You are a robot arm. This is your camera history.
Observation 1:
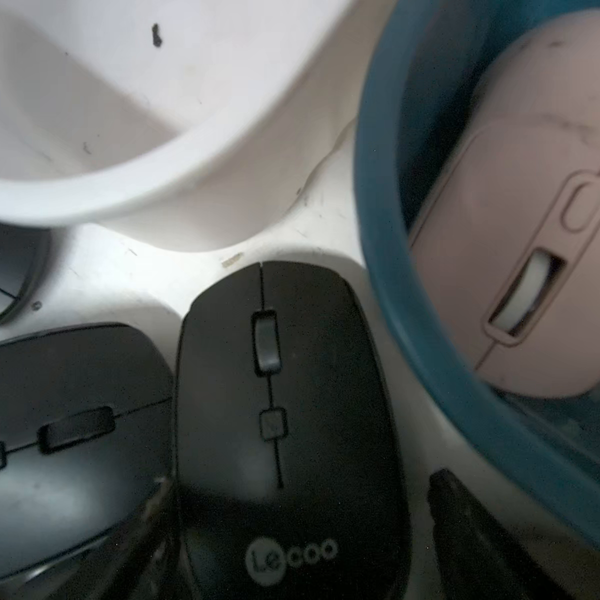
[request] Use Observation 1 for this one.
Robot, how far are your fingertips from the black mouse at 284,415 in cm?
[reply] The distance separating the black mouse at 284,415 from the fingertips is 2.9 cm.
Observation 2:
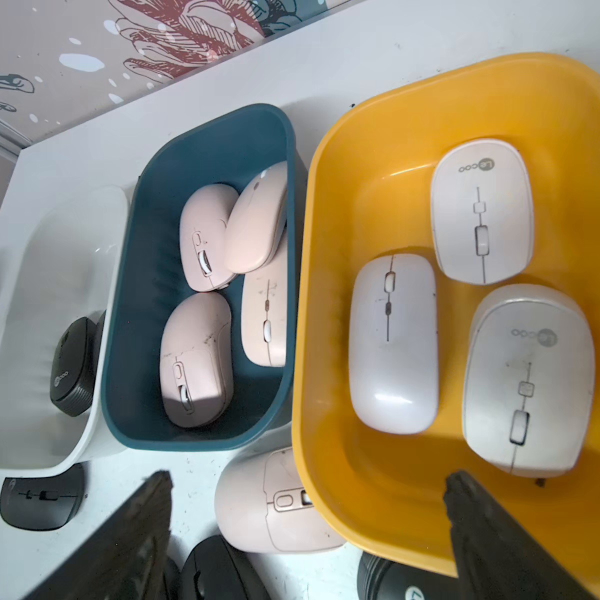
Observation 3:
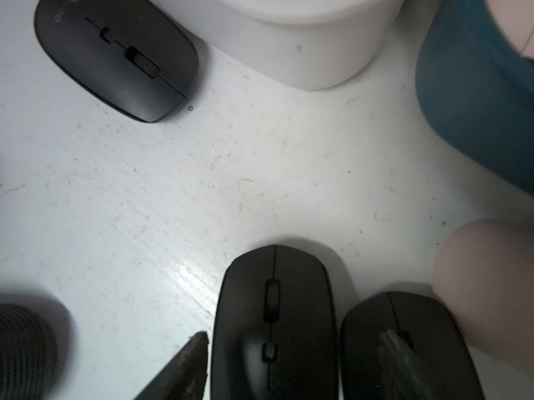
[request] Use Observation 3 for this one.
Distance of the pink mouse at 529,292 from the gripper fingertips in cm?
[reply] Straight-line range from the fingertips to the pink mouse at 529,292: 9.3 cm.
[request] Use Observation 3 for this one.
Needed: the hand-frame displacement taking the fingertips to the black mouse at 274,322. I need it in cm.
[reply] Seen from the gripper's frame, the fingertips reach the black mouse at 274,322 by moving 0.9 cm to the left, 0.1 cm up and 0.8 cm forward.
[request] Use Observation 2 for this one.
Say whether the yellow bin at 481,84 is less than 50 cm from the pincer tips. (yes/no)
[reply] yes
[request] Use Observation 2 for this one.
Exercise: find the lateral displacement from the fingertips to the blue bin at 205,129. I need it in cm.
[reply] Relative to the jaws, the side-to-side position of the blue bin at 205,129 is 9.3 cm to the left.
